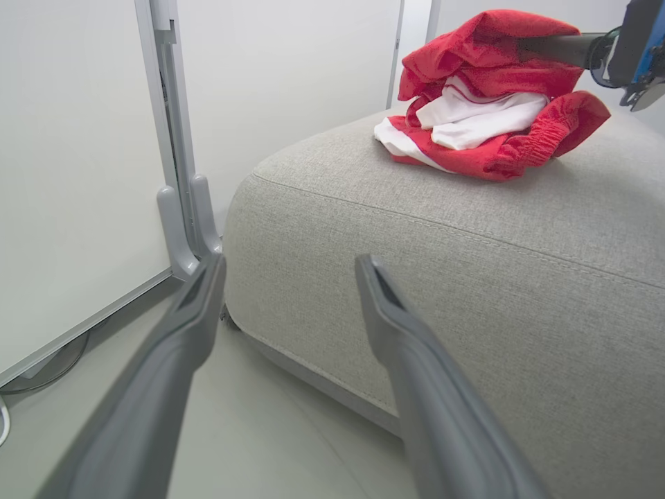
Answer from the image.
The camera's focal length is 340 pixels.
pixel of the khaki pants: No khaki pants in view
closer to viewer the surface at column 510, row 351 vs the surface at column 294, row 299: The surface at column 510, row 351
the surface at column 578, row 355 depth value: 10.2 inches
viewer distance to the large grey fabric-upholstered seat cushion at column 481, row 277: 11.1 inches
